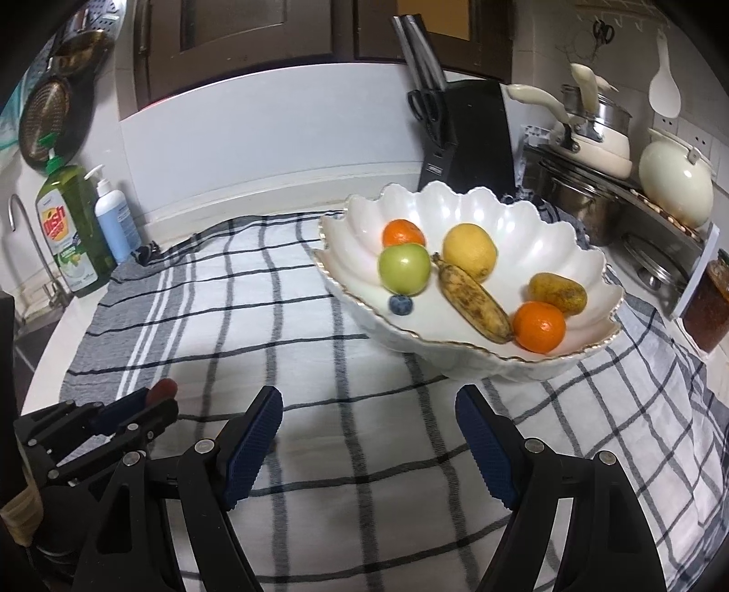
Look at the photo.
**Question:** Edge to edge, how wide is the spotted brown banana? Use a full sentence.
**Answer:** From the image, the width of the spotted brown banana is estimated at 0.029 meters.

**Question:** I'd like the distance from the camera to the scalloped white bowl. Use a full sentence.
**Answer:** The range from the camera to the scalloped white bowl is 0.329 meters.

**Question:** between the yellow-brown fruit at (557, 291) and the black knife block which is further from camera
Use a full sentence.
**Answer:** Between the yellow-brown fruit at (557, 291) and the black knife block, the more distant from the lens is the black knife block.

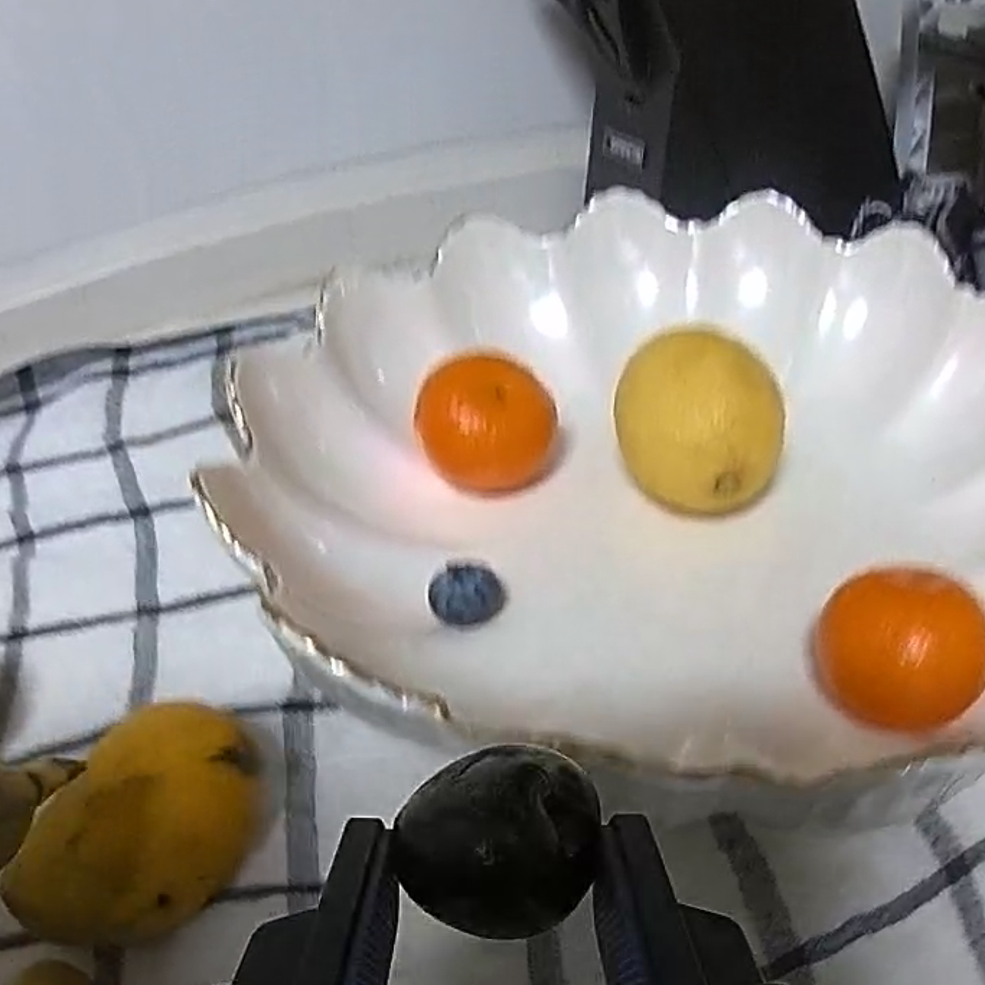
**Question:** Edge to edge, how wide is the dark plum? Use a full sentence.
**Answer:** From the image, the width of the dark plum is estimated at 0.029 meters.

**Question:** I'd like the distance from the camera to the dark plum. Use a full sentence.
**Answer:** The range from the camera to the dark plum is 0.114 meters.

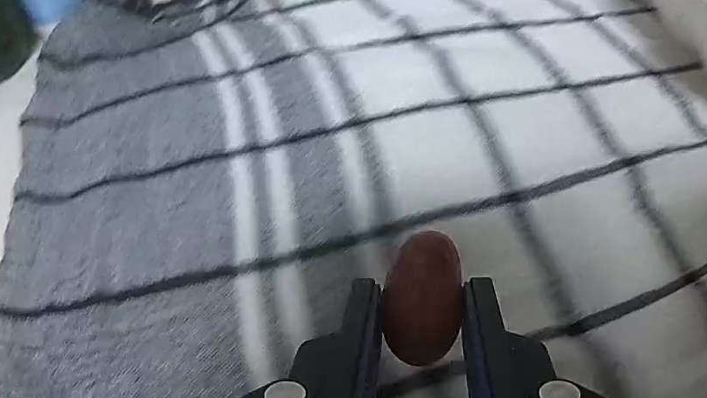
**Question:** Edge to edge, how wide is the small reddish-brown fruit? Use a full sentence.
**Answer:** From the image, the width of the small reddish-brown fruit is estimated at 0.018 meters.

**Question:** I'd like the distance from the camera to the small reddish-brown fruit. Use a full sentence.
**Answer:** The range from the camera to the small reddish-brown fruit is 0.113 meters.

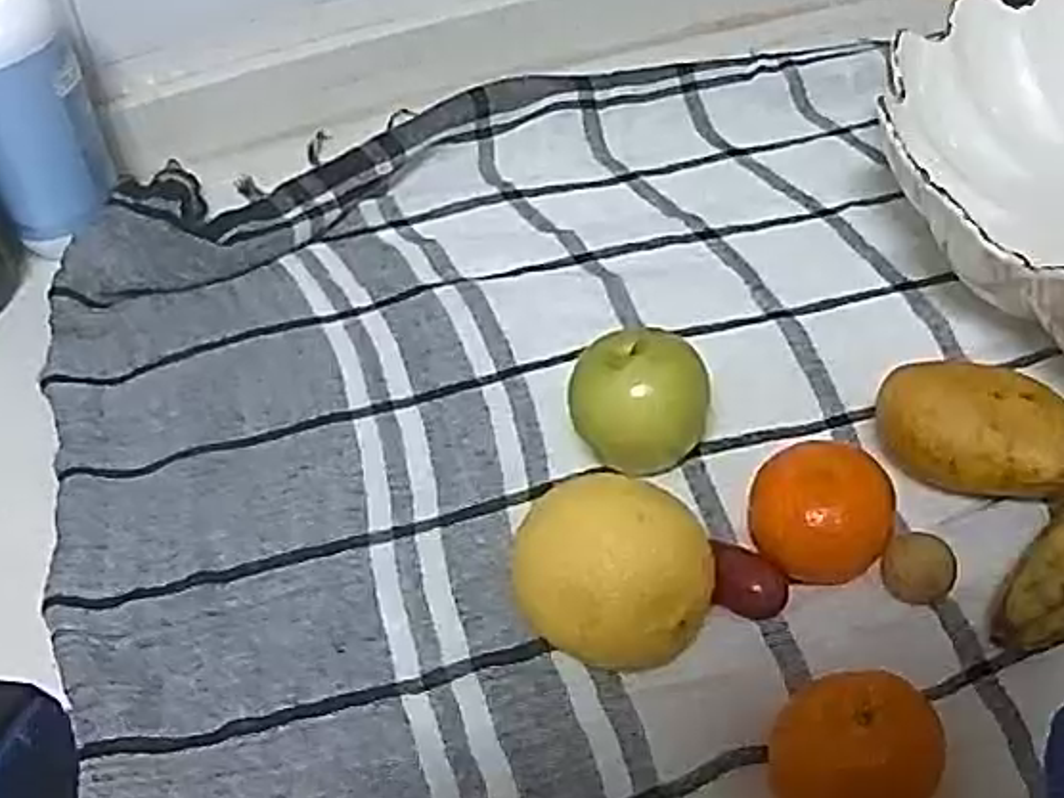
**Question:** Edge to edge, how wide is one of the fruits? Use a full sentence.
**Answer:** From the image, the width of one of the fruits is estimated at 0.047 meters.

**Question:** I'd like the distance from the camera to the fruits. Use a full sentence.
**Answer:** The range from the camera to the fruits is 0.347 meters.

